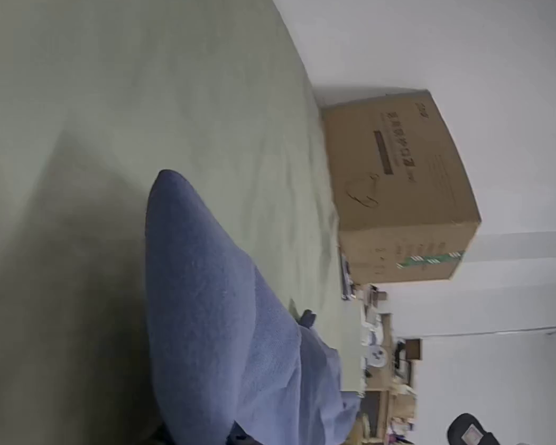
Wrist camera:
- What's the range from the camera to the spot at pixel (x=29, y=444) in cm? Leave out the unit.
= 5.1
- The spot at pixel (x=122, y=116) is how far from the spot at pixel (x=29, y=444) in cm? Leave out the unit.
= 14.3
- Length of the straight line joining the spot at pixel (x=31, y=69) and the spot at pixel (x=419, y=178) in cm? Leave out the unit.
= 108.9
